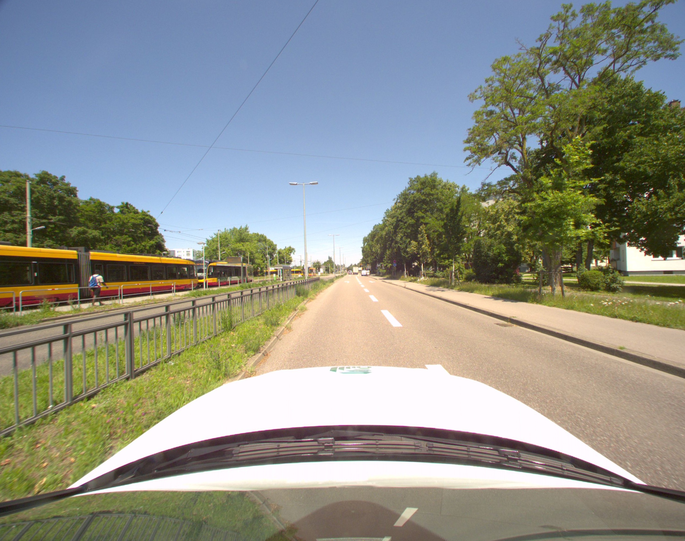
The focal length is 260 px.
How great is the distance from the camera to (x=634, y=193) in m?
15.9

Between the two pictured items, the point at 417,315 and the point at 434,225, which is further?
the point at 434,225

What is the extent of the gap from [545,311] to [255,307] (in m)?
9.74

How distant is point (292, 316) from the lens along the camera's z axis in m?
8.22

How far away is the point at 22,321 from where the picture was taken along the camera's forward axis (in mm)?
8727

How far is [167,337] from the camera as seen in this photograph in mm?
5016

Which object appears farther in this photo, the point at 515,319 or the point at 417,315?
the point at 417,315

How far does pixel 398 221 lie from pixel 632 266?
2618 centimetres

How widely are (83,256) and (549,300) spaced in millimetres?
26052

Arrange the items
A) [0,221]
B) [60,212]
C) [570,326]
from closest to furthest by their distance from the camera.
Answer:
[570,326], [0,221], [60,212]

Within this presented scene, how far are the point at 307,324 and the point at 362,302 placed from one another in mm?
5312

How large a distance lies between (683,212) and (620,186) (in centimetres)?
550

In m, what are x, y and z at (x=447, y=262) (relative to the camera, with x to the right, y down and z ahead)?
(14.02, -0.85, 35.75)

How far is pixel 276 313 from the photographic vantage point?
8303mm

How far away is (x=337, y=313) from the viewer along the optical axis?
9307 millimetres

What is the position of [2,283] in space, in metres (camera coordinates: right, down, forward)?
(-17.75, 0.76, 13.19)

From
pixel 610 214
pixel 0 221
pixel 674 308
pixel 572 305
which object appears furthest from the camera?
pixel 0 221

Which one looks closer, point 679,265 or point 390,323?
point 390,323

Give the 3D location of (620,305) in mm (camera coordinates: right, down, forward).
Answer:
(7733, 1017, 7241)

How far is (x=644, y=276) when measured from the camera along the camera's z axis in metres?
25.0

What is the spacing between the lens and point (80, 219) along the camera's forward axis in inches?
1587

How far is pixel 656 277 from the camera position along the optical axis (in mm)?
23584

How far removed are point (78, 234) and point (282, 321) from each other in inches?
1743
